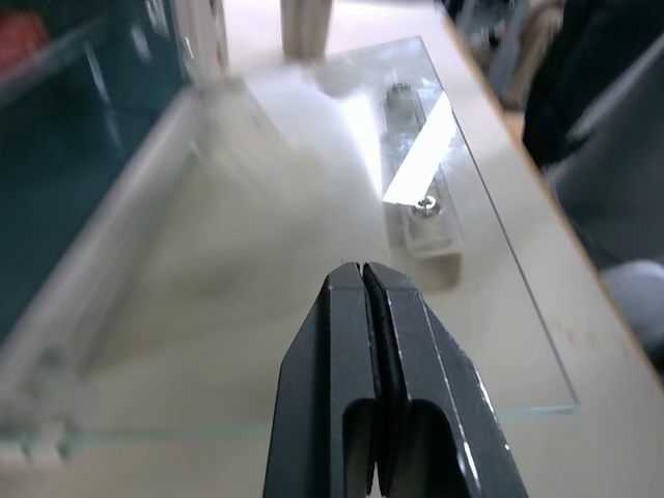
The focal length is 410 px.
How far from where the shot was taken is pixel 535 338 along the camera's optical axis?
0.19 meters

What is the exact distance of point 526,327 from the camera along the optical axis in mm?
193

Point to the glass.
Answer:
[259, 240]

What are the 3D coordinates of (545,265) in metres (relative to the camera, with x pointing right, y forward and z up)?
(0.116, 0.221, -0.008)

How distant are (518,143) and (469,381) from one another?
0.31 meters

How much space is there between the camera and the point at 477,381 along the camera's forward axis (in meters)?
0.06

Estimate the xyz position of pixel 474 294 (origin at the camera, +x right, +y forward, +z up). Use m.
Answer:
(0.071, 0.203, -0.022)

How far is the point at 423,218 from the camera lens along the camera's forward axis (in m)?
0.23

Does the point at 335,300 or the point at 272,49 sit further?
the point at 272,49

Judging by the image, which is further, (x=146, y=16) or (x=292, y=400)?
(x=146, y=16)

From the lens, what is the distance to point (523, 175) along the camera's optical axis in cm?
27.7

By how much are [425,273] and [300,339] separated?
0.15 meters

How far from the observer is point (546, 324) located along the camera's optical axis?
19.6cm

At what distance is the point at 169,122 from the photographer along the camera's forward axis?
28.0 centimetres

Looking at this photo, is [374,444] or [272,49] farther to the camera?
[272,49]

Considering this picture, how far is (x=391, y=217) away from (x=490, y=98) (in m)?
0.21

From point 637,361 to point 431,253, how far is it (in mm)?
106

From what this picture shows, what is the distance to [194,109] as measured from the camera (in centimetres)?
29.9
